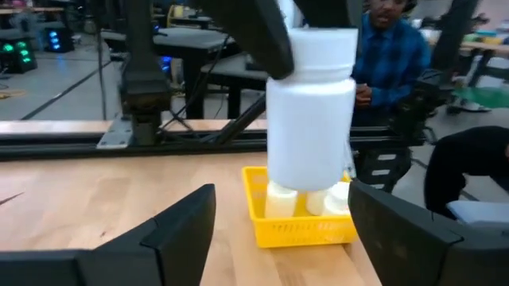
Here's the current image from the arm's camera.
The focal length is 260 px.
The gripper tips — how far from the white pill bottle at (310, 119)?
That's about 32 millimetres.
